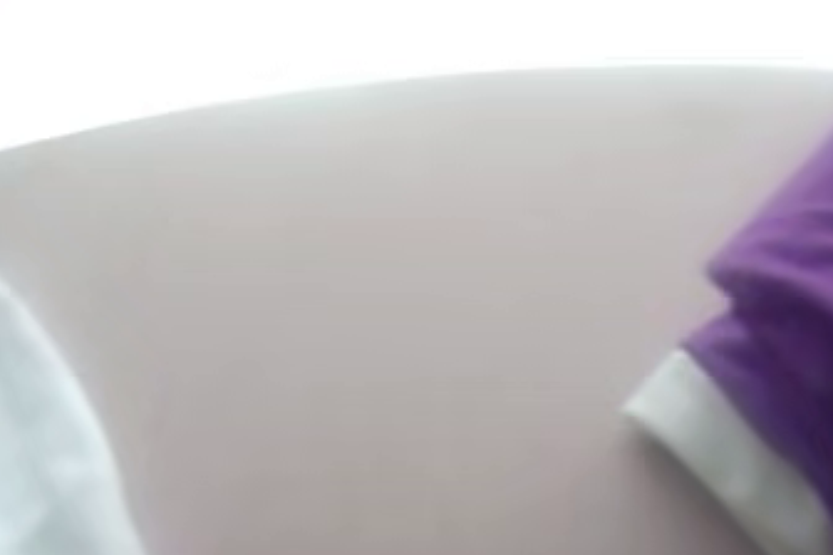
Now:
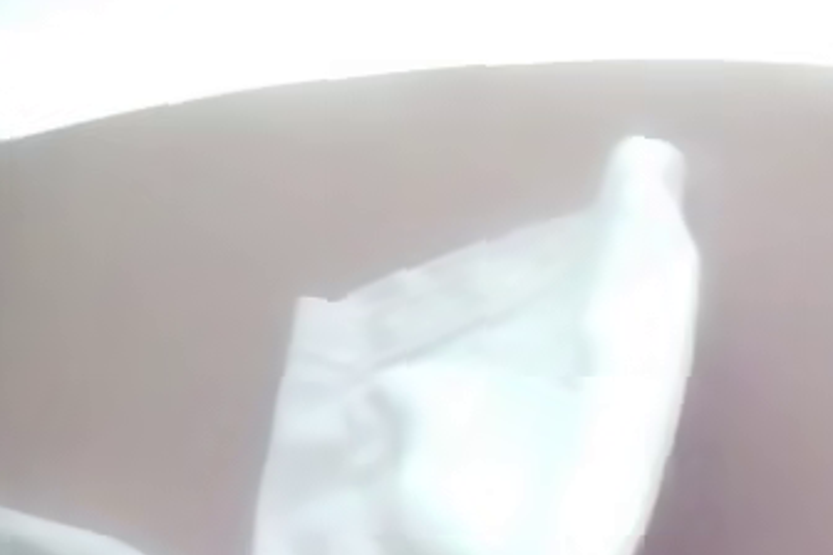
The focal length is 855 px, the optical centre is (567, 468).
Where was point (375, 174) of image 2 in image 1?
[149, 173]
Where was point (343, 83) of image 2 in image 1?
[131, 123]
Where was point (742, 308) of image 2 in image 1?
[375, 208]
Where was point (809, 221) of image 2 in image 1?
[420, 157]
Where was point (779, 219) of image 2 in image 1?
[402, 158]
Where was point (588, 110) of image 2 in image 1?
[291, 118]
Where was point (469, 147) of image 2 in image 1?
[213, 149]
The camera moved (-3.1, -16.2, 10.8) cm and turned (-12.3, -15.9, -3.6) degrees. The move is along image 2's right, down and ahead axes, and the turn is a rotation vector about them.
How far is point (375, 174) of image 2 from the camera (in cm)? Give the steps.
In image 1: (149, 173)
Lens distortion: too large to triangulate
Estimated depth ~ 33.9 cm
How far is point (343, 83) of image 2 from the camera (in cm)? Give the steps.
In image 1: (131, 123)
Lens distortion: too large to triangulate
Estimated depth ~ 36.8 cm
